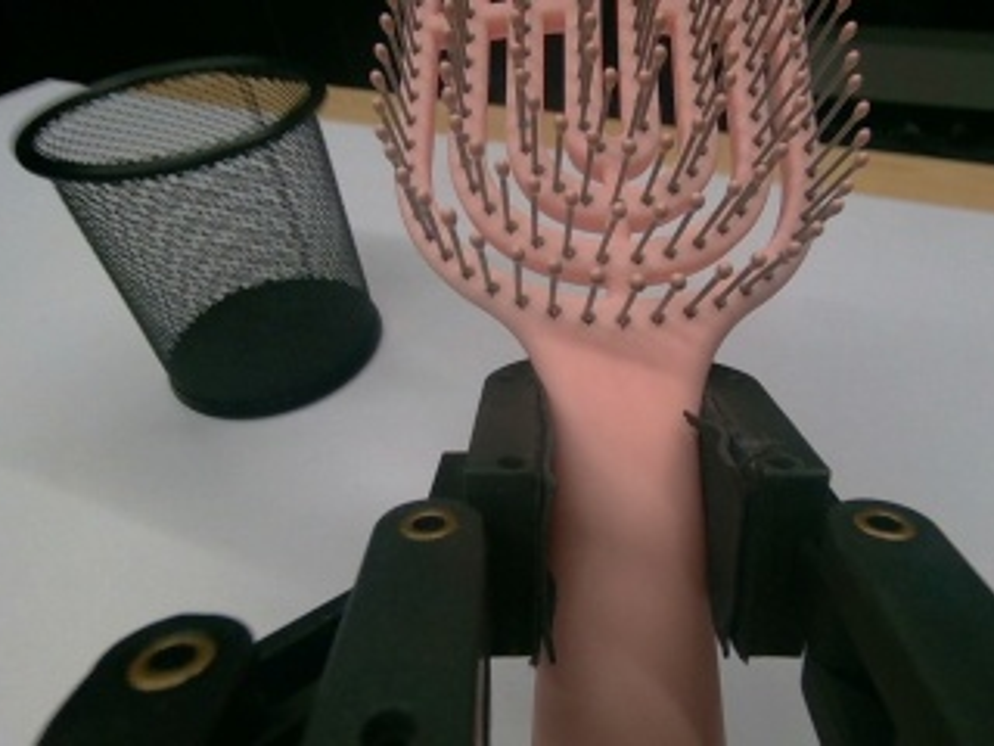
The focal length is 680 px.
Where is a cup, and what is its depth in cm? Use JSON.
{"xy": [181, 156], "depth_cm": 18.0}
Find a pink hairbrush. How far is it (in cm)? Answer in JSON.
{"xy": [594, 228], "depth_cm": 9.0}
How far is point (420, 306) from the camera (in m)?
0.290
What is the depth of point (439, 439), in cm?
23.1
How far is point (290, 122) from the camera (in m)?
0.195
